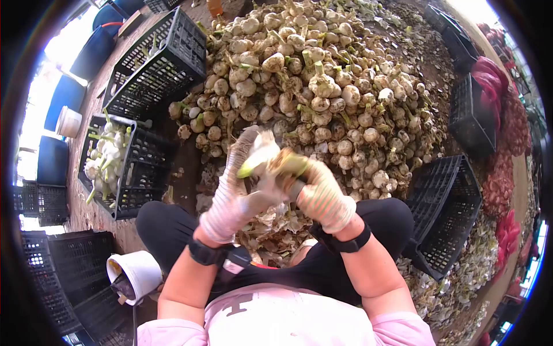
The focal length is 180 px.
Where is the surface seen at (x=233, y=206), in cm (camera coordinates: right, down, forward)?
(-6.0, 3.3, 21.2)

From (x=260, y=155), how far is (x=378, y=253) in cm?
23.5

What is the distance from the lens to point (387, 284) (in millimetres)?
220

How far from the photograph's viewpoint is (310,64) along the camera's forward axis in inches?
16.69

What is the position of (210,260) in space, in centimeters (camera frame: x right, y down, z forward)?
(-10.8, 11.9, 22.9)

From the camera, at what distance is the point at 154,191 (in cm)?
50.6

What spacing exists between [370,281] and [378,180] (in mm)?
401

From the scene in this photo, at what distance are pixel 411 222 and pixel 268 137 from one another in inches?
12.25

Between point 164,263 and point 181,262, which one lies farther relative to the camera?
point 164,263

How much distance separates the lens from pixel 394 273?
227mm

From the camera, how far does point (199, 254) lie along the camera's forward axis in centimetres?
21.9

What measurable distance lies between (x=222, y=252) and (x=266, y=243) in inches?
15.43

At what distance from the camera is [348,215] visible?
22.1 cm

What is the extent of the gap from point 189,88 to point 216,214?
0.543 metres

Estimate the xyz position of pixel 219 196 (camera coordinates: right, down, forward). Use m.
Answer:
(-0.084, 0.022, 0.227)

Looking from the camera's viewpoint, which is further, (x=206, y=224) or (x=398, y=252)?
(x=398, y=252)

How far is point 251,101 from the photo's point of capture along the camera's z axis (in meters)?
0.533

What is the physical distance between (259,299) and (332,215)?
16.5 centimetres

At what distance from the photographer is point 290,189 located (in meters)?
0.234

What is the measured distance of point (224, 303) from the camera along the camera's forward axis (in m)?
0.214
